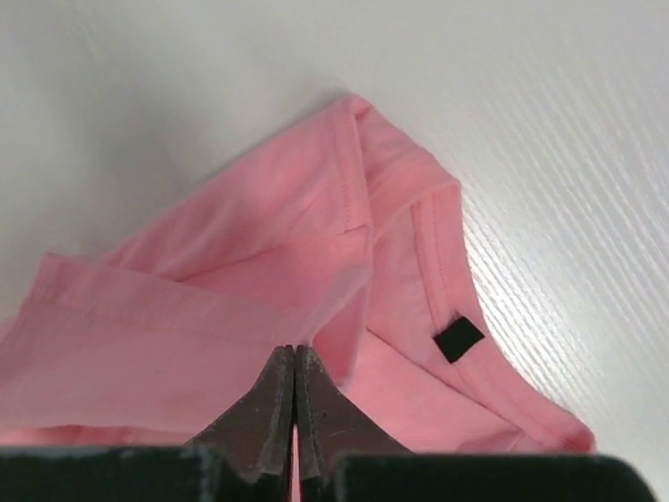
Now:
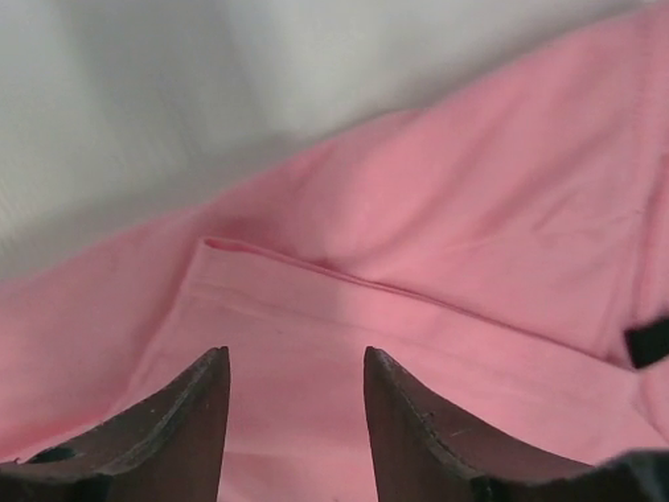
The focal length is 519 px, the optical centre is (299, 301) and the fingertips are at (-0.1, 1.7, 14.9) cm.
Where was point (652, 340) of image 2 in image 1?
[452, 339]
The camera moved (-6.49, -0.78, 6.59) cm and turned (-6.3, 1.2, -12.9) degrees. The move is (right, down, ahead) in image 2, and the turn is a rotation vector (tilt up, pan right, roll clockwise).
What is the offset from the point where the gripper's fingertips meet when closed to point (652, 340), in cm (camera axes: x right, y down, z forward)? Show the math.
In image 1: (452, 339)
Lens distortion: small
With the camera's turn undone = (452, 339) rotated by (6.3, -1.2, 12.9) degrees = (434, 314)
Parallax in x = 434 - 652 = -218 px
Pixels from centre = 434 - 299 = 135 px
Depth = (focal length · move right - pixels from centre · move ahead) / parallax = (519 · (-6.49) - 135 · 6.59) / (-218) = (-3368.31 - 889.65) / (-218) = -4257.96 / (-218) = 19.5 cm
Right of the camera = (x - centre x) · depth / focal length = (652 - 299) · 19.5 / 519 = 13.3 cm
Down from the camera = (y - centre y) · depth / focal length = (340 - 301) · 19.5 / 519 = 1.5 cm
From the fingertips = (right, down, depth) - fingertips = (13.3, 1.5, 19.5) - (-0.1, 1.7, 14.9) = (13.4, -0.2, 4.6) cm
Between the fingers? no
